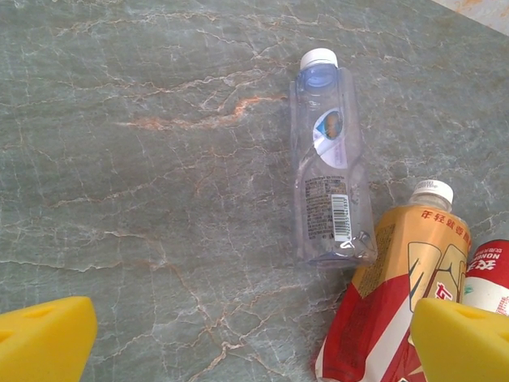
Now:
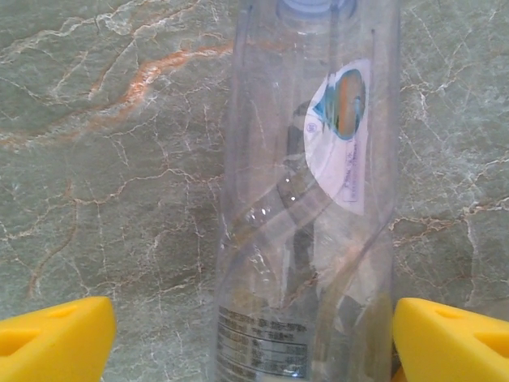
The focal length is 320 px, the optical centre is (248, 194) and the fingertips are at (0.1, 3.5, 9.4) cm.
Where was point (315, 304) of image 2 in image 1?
[345, 171]
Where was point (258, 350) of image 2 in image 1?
[328, 186]
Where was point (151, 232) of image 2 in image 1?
[249, 173]
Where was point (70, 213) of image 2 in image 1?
[211, 160]
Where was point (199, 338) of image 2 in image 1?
[275, 226]
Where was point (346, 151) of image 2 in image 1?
[334, 145]
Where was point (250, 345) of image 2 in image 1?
[324, 186]
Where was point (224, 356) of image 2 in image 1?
[312, 195]
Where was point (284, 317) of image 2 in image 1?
[335, 174]
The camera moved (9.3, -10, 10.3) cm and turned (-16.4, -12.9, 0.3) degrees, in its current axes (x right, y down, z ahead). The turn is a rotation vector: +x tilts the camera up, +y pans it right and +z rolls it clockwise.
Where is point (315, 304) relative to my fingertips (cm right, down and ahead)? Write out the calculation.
In image 1: (345, 171)
Lens distortion: small
Corrected for the turn = (345, 171) rotated by (16.4, 12.9, -0.3) degrees = (441, 65)
Disparity in y = 65 − 304 = -239 px
Pixels from centre = 65 − 194 = -129 px
Depth = (focal length × move down − pixels from centre × move ahead) ÷ disparity = (320 × (-10) − (-129) × 10.3) ÷ (-239) = (-3200 − (-1328.7)) ÷ (-239) = -1871.3 ÷ (-239) = 7.8 cm
Right of the camera = (x − centre x) × depth ÷ focal length = (315 − 248) × 7.8 ÷ 320 = 1.6 cm
Down from the camera = (y − centre y) × depth ÷ focal length = (304 − 194) × 7.8 ÷ 320 = 2.7 cm
Offset = (right, down, depth) − fingertips = (1.6, 2.7, 7.8) − (0.1, 3.5, 9.4) = (1.5, -0.8, -1.6) cm
Between the fingers? maybe
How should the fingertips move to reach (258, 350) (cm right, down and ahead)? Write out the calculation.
In image 1: (328, 186)
Lens distortion: small
Corrected for the turn = (328, 186) rotated by (16.4, 12.9, -0.3) degrees = (418, 85)
Disparity in y = 85 − 350 = -265 px
Pixels from centre = 85 − 194 = -109 px
Depth = (focal length × move down − pixels from centre × move ahead) ÷ disparity = (320 × (-10) − (-109) × 10.3) ÷ (-265) = (-3200 − (-1122.7)) ÷ (-265) = -2077.3 ÷ (-265) = 7.8 cm
Right of the camera = (x − centre x) × depth ÷ focal length = (258 − 248) × 7.8 ÷ 320 = 0.2 cm
Down from the camera = (y − centre y) × depth ÷ focal length = (350 − 194) × 7.8 ÷ 320 = 3.8 cm
Offset = (right, down, depth) − fingertips = (0.2, 3.8, 7.8) − (0.1, 3.5, 9.4) = (0.1, 0.3, -1.6) cm
Between the fingers? yes
